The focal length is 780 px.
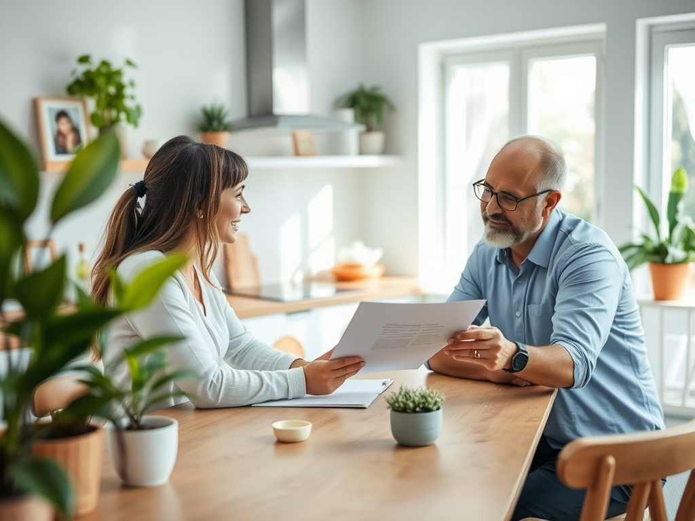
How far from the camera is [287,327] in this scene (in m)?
3.77

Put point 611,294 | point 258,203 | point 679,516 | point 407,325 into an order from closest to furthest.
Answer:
point 679,516 < point 407,325 < point 611,294 < point 258,203

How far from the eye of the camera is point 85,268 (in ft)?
11.1

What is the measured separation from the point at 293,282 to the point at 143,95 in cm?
139

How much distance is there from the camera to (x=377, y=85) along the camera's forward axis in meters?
4.79

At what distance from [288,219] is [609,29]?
200 centimetres

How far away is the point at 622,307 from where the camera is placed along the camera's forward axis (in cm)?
212

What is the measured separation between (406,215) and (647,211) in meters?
1.40

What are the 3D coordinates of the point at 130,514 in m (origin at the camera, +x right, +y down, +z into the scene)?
(-0.31, 0.37, 1.12)

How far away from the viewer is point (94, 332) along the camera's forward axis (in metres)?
0.95

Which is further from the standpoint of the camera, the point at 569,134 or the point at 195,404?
the point at 569,134

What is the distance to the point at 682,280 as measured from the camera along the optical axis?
3695mm

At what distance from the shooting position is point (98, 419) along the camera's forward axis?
1849 mm

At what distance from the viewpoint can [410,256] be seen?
478cm

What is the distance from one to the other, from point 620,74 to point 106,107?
98.3 inches

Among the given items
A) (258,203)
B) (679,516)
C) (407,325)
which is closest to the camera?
(679,516)

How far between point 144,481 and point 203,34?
3.20 m

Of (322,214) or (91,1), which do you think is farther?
(322,214)

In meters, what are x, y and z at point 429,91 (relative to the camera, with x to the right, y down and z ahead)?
(0.50, -1.02, 4.70)

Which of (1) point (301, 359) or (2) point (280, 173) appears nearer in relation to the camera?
(1) point (301, 359)

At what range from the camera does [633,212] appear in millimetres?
3949

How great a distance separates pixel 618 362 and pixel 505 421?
625mm

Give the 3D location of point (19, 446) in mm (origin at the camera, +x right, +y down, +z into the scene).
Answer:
(-406, 230, 961)
